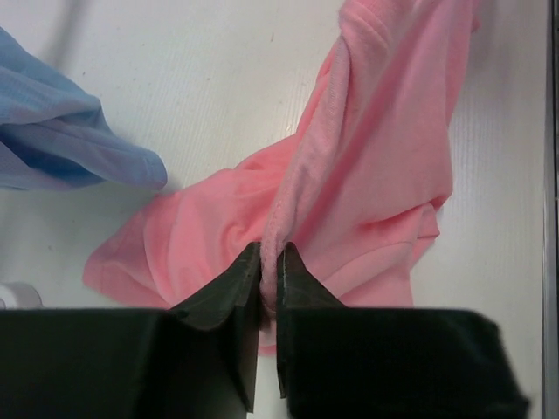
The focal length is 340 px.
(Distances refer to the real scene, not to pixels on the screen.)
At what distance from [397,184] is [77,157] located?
0.697 ft

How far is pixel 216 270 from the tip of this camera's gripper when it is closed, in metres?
0.132

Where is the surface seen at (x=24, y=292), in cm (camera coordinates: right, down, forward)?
(-24.1, 7.4, 31.6)

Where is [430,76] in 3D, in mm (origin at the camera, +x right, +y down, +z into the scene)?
(88, -82, 201)

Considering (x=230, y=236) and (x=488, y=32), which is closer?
(x=230, y=236)

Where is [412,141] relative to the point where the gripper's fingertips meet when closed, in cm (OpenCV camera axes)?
(9.1, -6.4, 7.2)

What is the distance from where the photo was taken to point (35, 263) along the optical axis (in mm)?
335

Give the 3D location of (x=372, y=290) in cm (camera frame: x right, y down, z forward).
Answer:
(7.1, 5.9, 26.6)

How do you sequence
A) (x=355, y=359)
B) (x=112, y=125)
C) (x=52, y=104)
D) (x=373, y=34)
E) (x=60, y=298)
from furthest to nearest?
(x=112, y=125), (x=60, y=298), (x=52, y=104), (x=373, y=34), (x=355, y=359)

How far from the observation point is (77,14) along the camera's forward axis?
39.6cm

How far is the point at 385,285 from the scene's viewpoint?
27.1 centimetres

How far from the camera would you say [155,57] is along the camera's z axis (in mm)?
372

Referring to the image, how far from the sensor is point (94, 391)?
0.029 meters

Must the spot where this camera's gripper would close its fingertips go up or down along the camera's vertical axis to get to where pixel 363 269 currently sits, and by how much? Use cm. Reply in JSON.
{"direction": "down", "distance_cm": 2.3}

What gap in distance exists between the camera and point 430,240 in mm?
294

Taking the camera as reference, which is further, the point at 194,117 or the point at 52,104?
the point at 194,117

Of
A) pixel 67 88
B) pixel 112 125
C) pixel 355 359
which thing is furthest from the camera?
pixel 112 125

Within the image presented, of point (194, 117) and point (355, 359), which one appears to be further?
point (194, 117)

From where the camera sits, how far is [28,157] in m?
0.195

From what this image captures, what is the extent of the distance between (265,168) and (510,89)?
24.6cm

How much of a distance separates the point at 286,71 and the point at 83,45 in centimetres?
23.9

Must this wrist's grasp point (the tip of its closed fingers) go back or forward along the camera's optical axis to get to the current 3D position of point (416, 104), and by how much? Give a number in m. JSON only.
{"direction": "forward", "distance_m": 0.055}

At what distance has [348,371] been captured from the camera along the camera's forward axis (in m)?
0.030

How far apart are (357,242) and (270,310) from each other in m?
0.135

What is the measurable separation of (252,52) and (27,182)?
0.255 metres

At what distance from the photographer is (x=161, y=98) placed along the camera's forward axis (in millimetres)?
360

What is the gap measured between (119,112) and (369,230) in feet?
0.952
